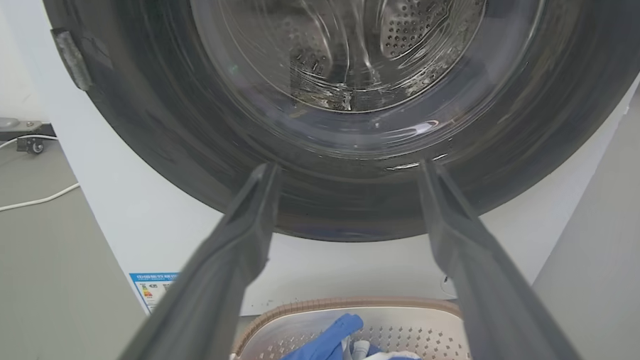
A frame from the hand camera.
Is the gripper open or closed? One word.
Open
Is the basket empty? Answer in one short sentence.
No, it has some fabric in it.
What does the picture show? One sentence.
A two-fingered gripper is in front of a white front-loading washing machine, with a light-coloured basket holding blue and white fabric below it.
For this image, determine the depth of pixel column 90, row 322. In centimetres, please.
60.4cm
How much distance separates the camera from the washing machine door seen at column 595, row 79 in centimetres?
27.7cm
